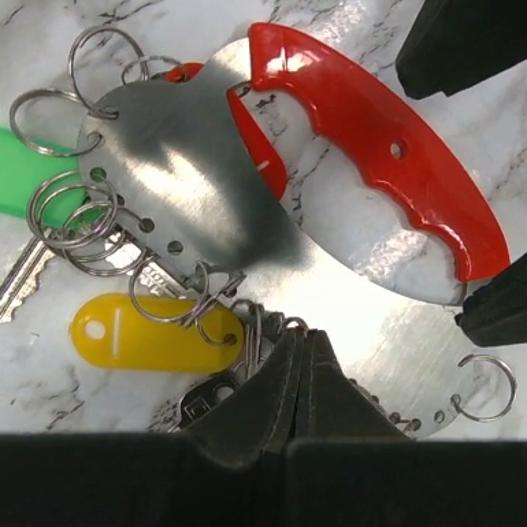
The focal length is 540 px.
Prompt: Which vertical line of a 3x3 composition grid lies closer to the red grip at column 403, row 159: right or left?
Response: right

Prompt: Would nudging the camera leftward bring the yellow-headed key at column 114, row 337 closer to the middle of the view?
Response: yes

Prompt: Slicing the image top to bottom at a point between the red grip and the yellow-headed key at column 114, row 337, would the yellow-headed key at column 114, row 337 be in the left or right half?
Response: left

